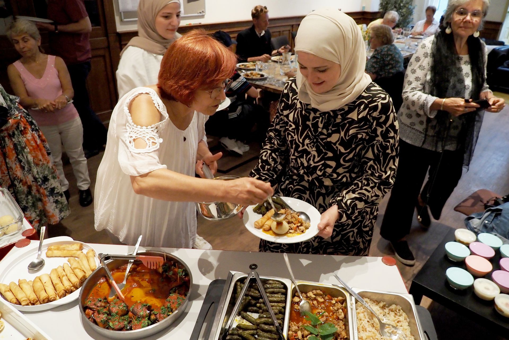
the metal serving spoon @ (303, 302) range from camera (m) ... 1.53
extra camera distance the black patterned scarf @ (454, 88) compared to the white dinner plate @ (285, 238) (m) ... 0.86
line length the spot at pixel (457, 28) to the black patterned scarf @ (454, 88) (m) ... 0.32
